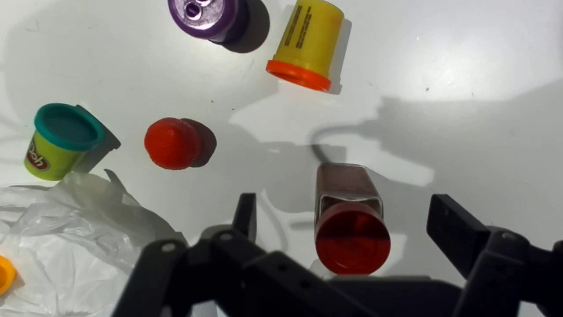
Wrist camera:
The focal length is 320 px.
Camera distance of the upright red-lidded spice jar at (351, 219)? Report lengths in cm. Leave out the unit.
19.0
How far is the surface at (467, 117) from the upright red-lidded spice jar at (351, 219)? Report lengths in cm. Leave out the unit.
15.6
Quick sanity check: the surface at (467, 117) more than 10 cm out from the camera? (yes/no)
Yes.
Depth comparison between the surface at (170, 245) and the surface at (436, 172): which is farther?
surface at (436, 172)
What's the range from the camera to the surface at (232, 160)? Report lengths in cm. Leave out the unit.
29.9
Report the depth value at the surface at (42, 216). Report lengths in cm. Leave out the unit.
25.8
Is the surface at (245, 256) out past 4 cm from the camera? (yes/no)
Yes.
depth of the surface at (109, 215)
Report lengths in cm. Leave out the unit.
28.2
